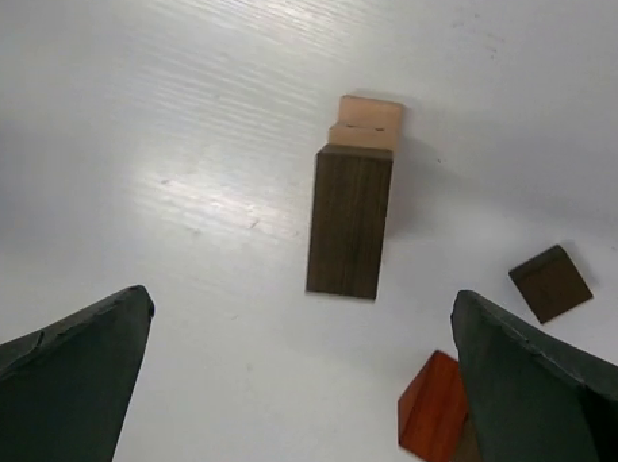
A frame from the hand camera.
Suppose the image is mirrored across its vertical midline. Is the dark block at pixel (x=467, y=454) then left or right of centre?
left
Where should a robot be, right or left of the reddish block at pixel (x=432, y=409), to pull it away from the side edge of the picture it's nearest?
left
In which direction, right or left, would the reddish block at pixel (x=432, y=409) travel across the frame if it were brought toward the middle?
left
